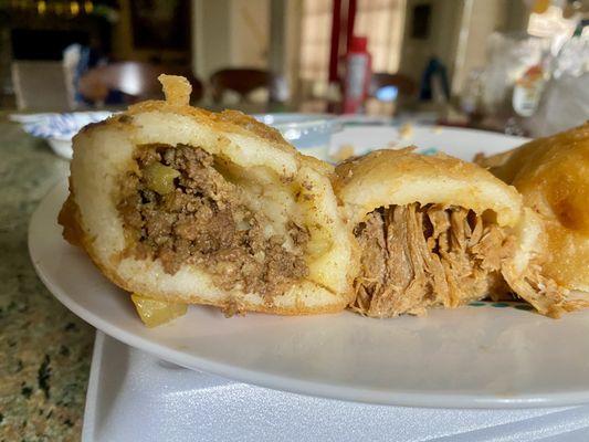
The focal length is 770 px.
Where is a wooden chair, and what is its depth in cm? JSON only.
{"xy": [133, 81], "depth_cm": 298.8}
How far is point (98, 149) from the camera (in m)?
0.69
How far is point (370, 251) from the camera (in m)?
0.77
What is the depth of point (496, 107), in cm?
225.6
